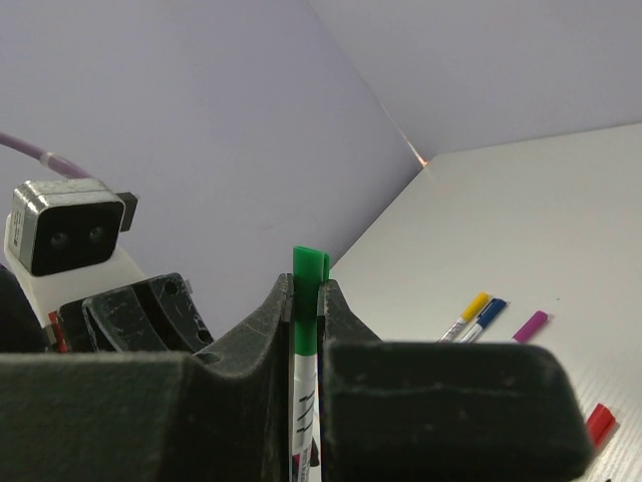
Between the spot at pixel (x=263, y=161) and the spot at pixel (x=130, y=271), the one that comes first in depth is the spot at pixel (x=130, y=271).
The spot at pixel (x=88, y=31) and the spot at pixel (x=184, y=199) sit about 0.307 metres from each other.
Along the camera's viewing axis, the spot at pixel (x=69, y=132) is 0.637 metres out.
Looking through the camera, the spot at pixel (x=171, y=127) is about 0.707 metres away.
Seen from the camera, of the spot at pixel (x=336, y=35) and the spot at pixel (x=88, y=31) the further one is the spot at pixel (x=336, y=35).
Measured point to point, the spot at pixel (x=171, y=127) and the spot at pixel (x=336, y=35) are 0.398 metres apart.
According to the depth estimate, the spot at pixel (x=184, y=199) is 0.728 metres from the camera.
